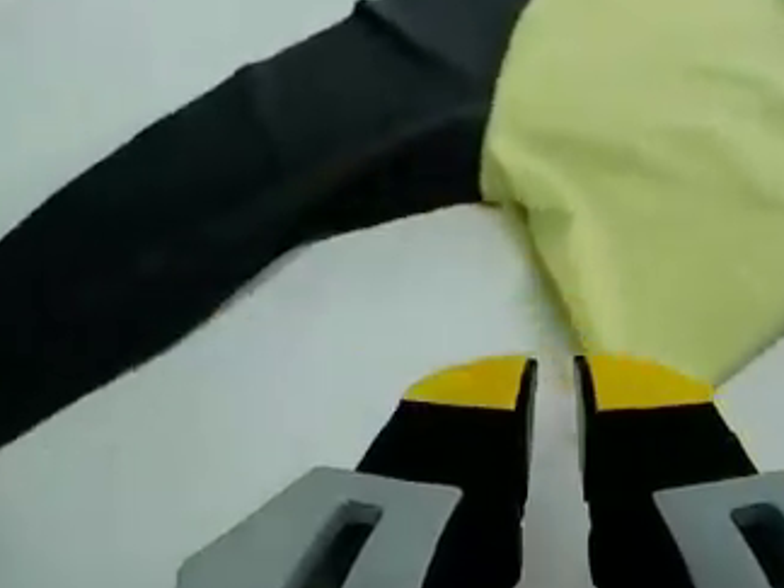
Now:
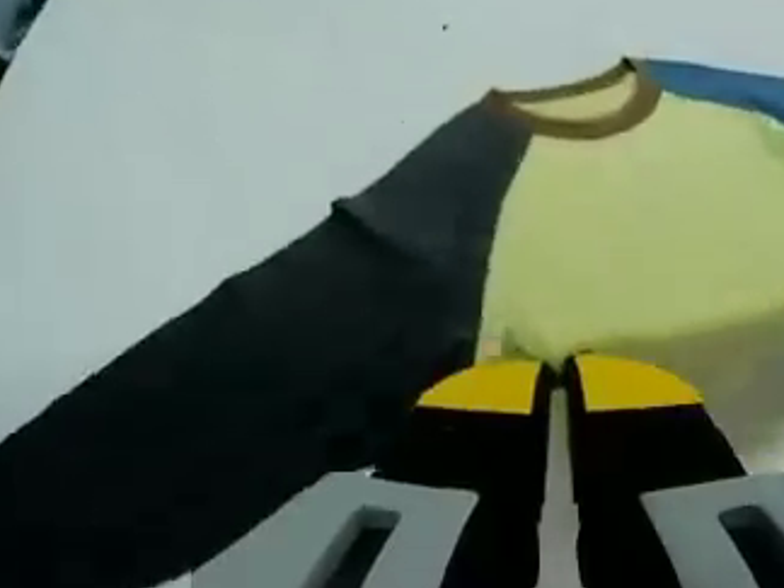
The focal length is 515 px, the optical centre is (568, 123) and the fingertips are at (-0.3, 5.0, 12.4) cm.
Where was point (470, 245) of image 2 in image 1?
[486, 43]
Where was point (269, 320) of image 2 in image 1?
[283, 99]
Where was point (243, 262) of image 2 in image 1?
[261, 54]
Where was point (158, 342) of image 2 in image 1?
[166, 127]
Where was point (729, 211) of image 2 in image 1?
[744, 45]
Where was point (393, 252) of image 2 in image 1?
[412, 43]
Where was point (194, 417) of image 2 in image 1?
[193, 193]
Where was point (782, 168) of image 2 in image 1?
out of view
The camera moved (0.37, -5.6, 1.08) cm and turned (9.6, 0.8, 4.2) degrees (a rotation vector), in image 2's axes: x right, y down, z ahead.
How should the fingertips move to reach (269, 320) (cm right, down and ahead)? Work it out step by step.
Match in image 1: (283, 99)
Lens distortion: too large to triangulate
Estimated depth ≈ 19.5 cm
Right of the camera ≈ -13.8 cm
Down from the camera ≈ 9.1 cm
From the fingertips = (right, down, depth) − fingertips = (-13.8, 9.1, 19.5) − (-0.3, 5.0, 12.4) = (-13.5, 4.1, 7.1) cm
Between the fingers? no
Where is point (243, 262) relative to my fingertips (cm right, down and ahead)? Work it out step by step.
Match in image 1: (261, 54)
Lens distortion: too large to triangulate
Estimated depth ≈ 21.9 cm
Right of the camera ≈ -16.7 cm
Down from the camera ≈ 7.1 cm
From the fingertips = (right, down, depth) − fingertips = (-16.7, 7.1, 21.9) − (-0.3, 5.0, 12.4) = (-16.4, 2.1, 9.5) cm
Between the fingers? no
